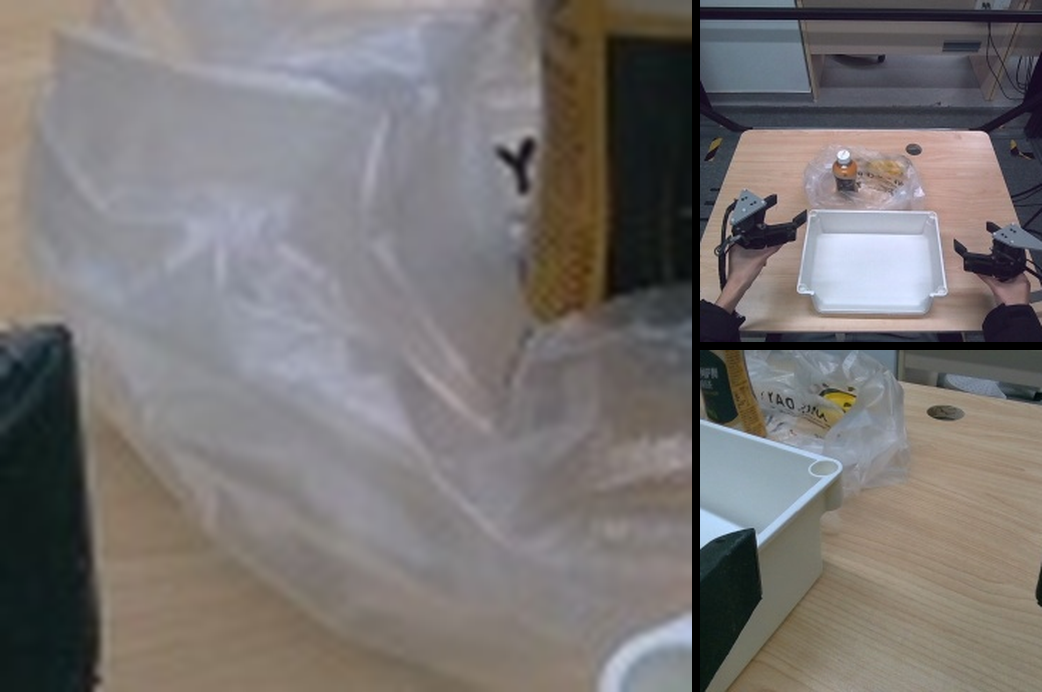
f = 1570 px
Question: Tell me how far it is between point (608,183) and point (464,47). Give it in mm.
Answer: About 77 millimetres, straight-line.

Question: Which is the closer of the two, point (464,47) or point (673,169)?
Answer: Point (673,169), I think.

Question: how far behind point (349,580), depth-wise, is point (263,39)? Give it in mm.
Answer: Just about 63 millimetres.

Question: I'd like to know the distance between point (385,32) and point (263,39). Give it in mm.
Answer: Roughly 31 millimetres in a straight line.

